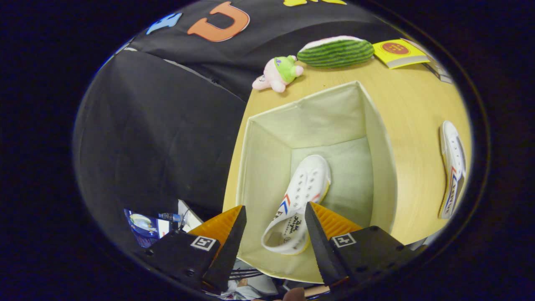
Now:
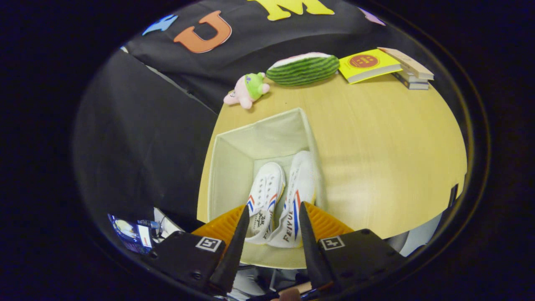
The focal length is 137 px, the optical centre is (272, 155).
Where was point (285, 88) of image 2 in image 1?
[320, 70]
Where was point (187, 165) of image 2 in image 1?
[215, 156]
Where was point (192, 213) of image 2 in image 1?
[219, 206]
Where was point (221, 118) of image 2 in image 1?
[251, 104]
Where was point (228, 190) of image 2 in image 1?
[261, 187]
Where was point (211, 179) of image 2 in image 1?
[241, 175]
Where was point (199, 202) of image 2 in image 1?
[226, 196]
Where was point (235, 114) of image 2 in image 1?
[266, 99]
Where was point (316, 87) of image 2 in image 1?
[355, 70]
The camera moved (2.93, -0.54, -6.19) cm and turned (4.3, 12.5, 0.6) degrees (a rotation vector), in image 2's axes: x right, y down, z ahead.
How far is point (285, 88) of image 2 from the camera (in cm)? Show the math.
Same point in image 1: (320, 70)
Lens distortion: too large to triangulate
Estimated depth ≈ 50.5 cm
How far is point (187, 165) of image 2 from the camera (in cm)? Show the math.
Same point in image 1: (215, 156)
Lens distortion: too large to triangulate
Estimated depth ≈ 84.4 cm
